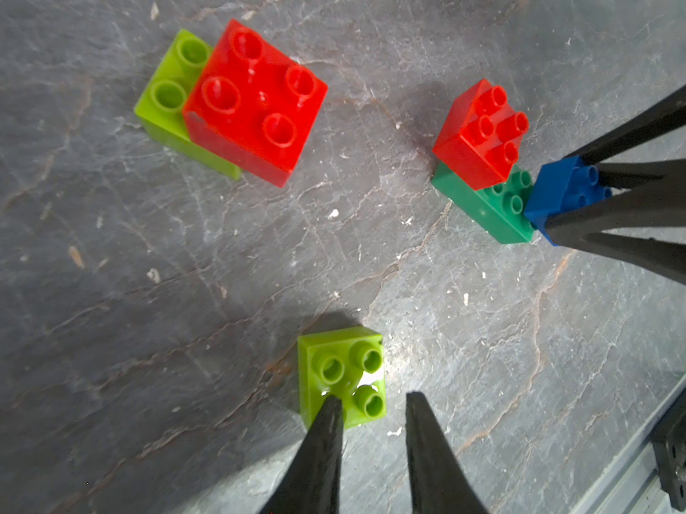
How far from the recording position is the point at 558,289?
7.40 inches

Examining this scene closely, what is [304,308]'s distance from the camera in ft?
0.418

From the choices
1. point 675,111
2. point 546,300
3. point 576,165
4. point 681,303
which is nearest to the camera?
point 675,111

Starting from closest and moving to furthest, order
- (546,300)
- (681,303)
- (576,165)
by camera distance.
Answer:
(576,165), (546,300), (681,303)

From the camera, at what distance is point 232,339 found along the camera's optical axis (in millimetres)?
117

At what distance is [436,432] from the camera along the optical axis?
0.074 meters

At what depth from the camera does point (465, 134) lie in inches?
4.56

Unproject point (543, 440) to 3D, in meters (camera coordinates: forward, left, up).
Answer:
(0.177, -0.131, -0.112)

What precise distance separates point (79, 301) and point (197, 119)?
0.230 feet

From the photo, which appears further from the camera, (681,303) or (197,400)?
(681,303)

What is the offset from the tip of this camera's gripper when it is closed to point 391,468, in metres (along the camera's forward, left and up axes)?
(0.043, -0.014, -0.047)

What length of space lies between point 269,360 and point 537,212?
0.143 meters

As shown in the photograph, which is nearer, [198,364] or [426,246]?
[198,364]

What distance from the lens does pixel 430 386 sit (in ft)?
0.486

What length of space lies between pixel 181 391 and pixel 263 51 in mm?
110

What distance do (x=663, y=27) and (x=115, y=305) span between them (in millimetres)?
511

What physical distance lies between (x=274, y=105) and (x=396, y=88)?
0.286ft

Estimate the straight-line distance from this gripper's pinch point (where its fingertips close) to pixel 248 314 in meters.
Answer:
0.059

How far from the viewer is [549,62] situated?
0.194 meters

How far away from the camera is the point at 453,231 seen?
0.515 ft

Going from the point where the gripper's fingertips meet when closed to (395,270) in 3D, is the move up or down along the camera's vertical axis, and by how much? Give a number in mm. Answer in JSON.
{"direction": "up", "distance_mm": 42}

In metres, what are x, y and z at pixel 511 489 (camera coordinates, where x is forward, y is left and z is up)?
(0.166, -0.101, -0.131)

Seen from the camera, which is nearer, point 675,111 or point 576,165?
point 675,111

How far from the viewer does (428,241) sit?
0.496 ft

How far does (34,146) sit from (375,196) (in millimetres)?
121

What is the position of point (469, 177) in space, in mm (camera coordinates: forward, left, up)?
(132, -61, 36)

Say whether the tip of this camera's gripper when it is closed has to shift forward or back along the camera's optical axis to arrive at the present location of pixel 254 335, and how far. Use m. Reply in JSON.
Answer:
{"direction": "forward", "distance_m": 0.024}
